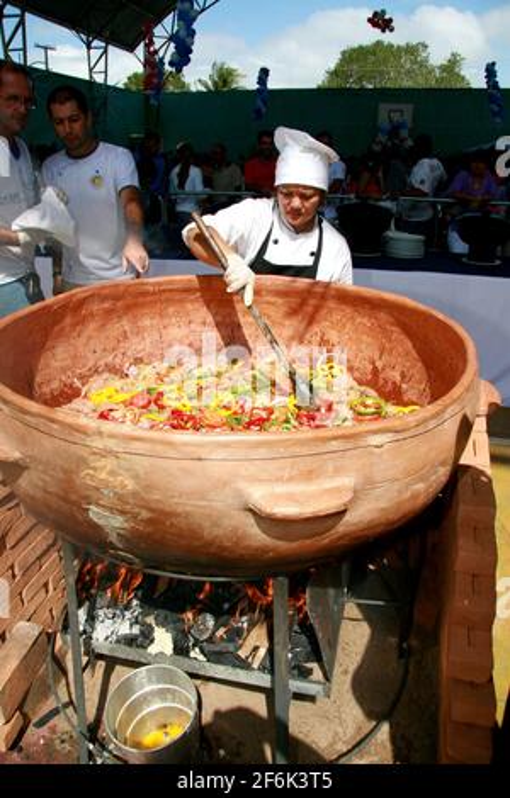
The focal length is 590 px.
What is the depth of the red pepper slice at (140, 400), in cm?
214.6
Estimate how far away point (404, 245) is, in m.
5.533
